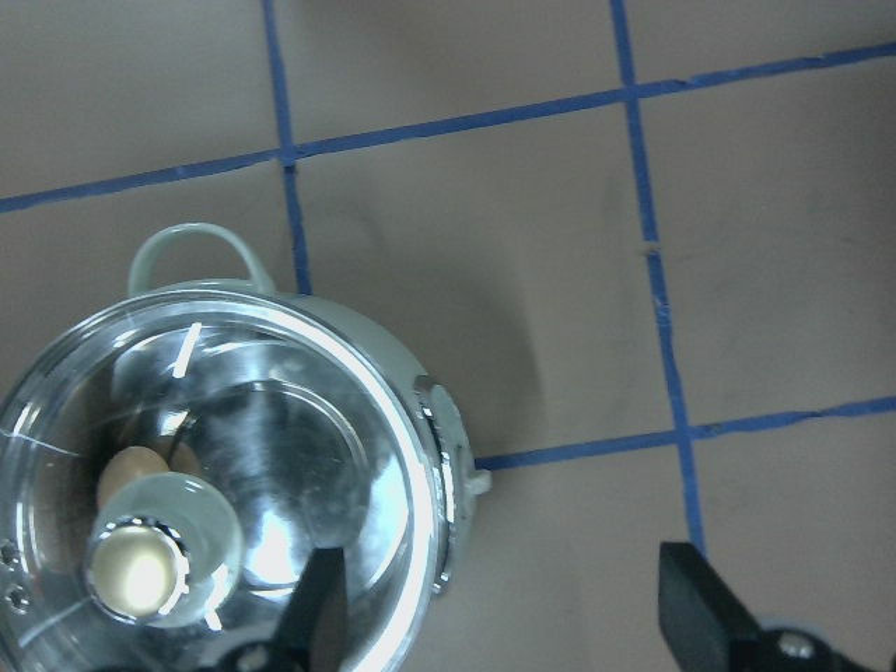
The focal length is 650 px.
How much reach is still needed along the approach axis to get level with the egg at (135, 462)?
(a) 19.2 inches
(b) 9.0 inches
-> (b) 9.0 inches
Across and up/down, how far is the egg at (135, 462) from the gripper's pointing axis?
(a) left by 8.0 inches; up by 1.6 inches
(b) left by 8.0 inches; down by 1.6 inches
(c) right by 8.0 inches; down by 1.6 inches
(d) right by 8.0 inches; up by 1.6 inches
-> (b) left by 8.0 inches; down by 1.6 inches
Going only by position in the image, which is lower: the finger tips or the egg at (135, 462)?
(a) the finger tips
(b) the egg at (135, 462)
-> (a) the finger tips
